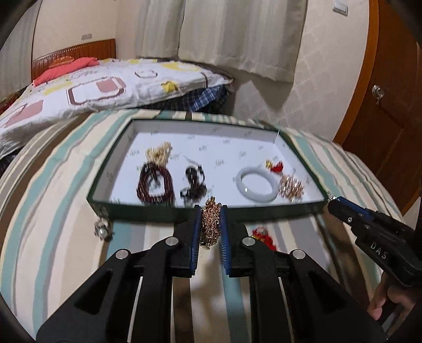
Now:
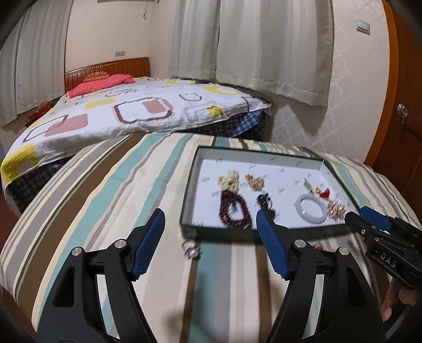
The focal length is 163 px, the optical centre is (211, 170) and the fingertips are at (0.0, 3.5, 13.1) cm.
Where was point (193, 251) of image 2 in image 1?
[101, 230]
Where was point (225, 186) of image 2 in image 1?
[150, 159]
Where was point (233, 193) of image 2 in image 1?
[158, 165]
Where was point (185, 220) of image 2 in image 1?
[100, 197]
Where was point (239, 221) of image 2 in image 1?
[159, 198]
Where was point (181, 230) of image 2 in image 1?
[92, 208]
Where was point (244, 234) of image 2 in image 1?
[163, 213]
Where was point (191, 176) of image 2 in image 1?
[115, 149]
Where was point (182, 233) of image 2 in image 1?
[95, 211]
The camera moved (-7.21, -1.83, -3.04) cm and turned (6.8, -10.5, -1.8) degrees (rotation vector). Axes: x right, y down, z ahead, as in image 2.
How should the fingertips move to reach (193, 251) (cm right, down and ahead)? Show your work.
In image 1: (101, 230)
Lens distortion: too large to triangulate
Depth ≈ 17.7 cm
Right of the camera ≈ -2.1 cm
Down from the camera ≈ 9.7 cm
Offset = (right, down, depth) − fingertips = (-2.1, 9.7, 17.7) − (0.0, 3.5, 13.1) = (-2.1, 6.2, 4.6) cm
Would the fingertips close on that exact spot? no
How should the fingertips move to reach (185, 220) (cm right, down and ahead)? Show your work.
In image 1: (100, 197)
Lens distortion: too large to triangulate
Depth ≈ 21.4 cm
Right of the camera ≈ -3.5 cm
Down from the camera ≈ 6.9 cm
Offset = (right, down, depth) − fingertips = (-3.5, 6.9, 21.4) − (0.0, 3.5, 13.1) = (-3.5, 3.4, 8.3) cm
Would the fingertips close on that exact spot? no
